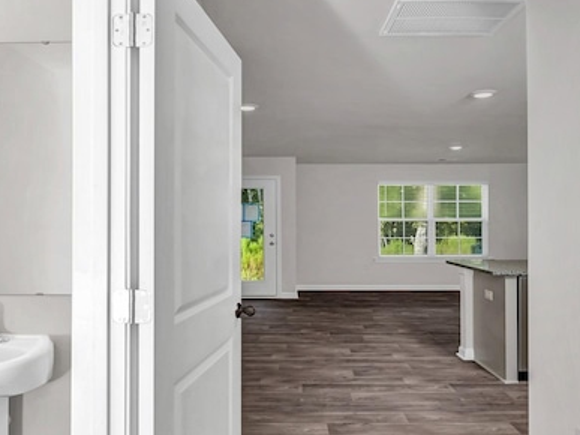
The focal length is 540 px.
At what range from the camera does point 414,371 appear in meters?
4.24

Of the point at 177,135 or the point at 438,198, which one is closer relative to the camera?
the point at 177,135

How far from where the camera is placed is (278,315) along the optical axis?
689 cm

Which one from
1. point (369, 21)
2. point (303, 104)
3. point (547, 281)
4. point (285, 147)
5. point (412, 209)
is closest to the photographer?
point (547, 281)

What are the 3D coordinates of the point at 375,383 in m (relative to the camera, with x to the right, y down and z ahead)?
(0.61, 1.19, 3.92)

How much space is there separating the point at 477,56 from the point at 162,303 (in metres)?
2.94

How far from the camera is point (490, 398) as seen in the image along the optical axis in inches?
141

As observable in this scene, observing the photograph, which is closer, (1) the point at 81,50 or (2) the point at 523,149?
(1) the point at 81,50

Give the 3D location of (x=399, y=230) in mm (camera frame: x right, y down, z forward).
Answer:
(1862, 219, 9328)

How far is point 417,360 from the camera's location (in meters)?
4.57

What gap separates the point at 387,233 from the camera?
9.29m

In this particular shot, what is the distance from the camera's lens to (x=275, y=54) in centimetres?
347

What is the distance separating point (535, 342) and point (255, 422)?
165 cm

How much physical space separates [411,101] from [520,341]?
7.12 feet

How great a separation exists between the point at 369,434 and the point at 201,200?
190cm

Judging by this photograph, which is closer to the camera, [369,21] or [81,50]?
[81,50]

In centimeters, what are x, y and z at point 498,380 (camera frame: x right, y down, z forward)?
(153, 119, 401)

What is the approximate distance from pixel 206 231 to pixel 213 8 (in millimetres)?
1447

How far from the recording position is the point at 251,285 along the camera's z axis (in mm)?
8488

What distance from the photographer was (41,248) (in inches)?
72.2

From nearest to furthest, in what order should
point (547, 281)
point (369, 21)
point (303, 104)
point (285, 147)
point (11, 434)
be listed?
point (11, 434), point (547, 281), point (369, 21), point (303, 104), point (285, 147)

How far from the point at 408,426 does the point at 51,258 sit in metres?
2.19

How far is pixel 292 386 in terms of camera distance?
3.86m
